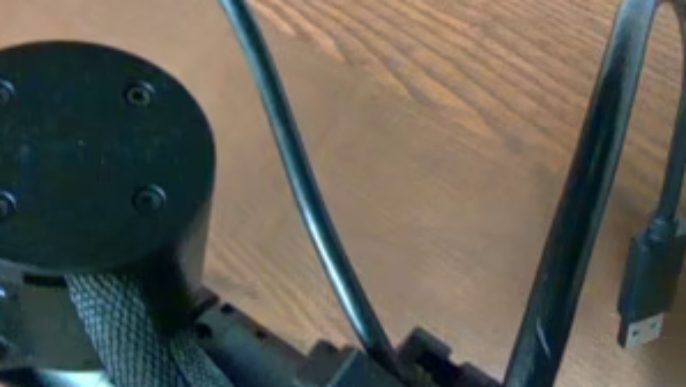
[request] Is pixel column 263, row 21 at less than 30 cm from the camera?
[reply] no
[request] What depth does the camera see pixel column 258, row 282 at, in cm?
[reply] 56.5 cm
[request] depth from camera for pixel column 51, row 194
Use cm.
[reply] 16.8 cm
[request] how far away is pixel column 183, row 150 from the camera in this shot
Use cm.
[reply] 17.7 cm
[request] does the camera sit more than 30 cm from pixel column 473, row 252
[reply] yes
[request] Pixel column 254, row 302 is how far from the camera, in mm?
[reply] 560 mm
